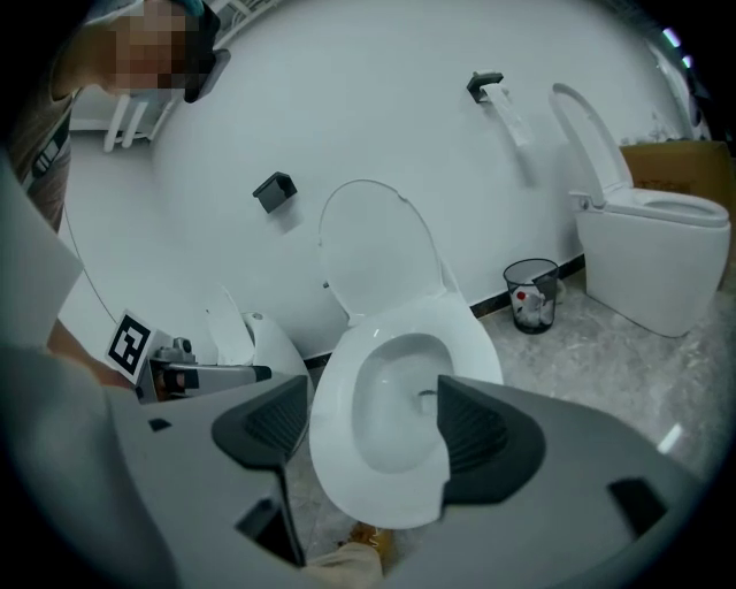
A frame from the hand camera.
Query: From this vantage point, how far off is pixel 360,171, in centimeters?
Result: About 66.9 cm.
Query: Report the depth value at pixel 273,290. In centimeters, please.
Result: About 97.0 cm.
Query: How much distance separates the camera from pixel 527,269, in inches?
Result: About 25.5 in.
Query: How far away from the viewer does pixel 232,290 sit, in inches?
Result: About 40.4 in.
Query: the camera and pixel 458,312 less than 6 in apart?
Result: No.
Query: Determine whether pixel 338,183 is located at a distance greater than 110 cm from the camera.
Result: No.
